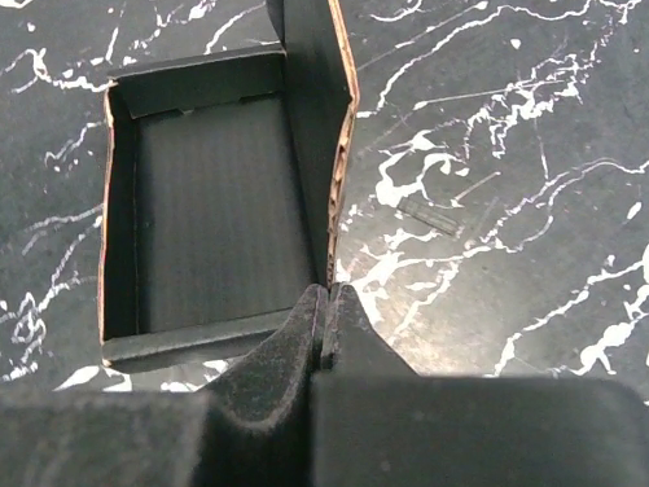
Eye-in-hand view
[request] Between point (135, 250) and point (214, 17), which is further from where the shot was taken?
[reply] point (214, 17)
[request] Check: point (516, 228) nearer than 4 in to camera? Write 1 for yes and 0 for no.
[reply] 0
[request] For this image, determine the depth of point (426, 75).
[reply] 10.9 in
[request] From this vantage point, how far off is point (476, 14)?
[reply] 11.1 in
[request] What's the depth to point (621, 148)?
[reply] 10.6 in
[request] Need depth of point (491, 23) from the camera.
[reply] 11.1 in
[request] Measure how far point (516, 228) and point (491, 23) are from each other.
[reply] 4.2 in
